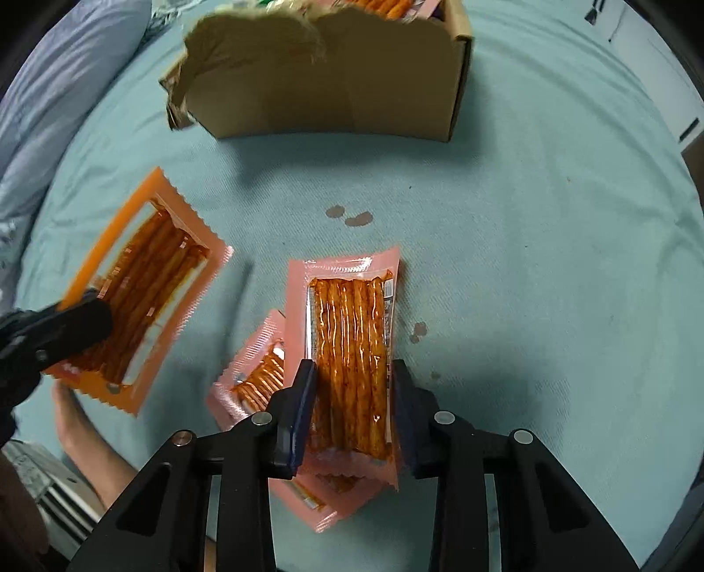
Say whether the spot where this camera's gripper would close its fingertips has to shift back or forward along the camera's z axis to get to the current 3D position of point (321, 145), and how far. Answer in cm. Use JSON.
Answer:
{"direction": "forward", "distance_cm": 2.3}

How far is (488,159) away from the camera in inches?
5.34

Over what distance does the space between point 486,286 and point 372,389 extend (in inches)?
2.97

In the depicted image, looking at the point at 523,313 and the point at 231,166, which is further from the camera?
the point at 231,166

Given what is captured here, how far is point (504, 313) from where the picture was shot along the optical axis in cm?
12.2

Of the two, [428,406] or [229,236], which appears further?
[229,236]

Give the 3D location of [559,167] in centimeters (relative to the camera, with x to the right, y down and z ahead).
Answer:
(13.7, -8.6, 12.7)

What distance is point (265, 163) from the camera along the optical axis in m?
0.157

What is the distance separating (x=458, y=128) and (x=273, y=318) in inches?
6.34

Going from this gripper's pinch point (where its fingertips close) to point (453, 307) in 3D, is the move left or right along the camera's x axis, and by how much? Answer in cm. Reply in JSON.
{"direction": "right", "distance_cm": 4.8}

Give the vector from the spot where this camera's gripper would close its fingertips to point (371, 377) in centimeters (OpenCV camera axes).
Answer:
(0.6, -0.3, -1.9)

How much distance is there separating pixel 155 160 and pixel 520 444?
0.315 metres

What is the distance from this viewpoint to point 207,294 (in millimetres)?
148

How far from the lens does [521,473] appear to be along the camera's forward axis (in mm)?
48

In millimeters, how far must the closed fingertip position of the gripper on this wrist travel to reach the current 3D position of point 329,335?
26

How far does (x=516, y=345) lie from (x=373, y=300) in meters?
0.077

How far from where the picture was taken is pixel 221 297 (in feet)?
0.478

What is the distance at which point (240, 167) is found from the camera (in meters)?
0.160

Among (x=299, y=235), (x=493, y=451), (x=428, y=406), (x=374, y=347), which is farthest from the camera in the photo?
(x=299, y=235)

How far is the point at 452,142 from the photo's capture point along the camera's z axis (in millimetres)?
140

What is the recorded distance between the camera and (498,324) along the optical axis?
0.401 feet

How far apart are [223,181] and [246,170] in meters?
0.018

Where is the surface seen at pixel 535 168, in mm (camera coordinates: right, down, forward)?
(115, -82, 130)

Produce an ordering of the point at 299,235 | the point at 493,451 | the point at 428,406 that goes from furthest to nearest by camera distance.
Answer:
the point at 299,235 → the point at 428,406 → the point at 493,451

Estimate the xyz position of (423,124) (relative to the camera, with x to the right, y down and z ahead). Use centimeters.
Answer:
(3.9, -9.7, 12.8)

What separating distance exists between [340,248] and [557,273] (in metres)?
0.121

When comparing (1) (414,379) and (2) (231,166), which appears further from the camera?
(2) (231,166)
